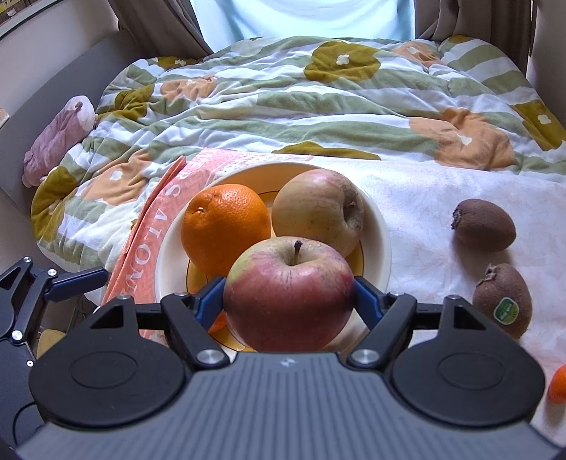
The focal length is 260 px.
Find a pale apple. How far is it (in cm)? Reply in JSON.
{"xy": [289, 291], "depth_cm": 10.4}
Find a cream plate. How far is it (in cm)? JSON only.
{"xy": [370, 259], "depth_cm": 19.4}
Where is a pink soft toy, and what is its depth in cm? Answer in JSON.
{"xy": [71, 125], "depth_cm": 69.0}
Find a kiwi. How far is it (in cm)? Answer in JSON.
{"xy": [482, 225], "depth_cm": 18.1}
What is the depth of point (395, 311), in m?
0.080
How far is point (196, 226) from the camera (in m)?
0.194
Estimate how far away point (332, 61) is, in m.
0.760
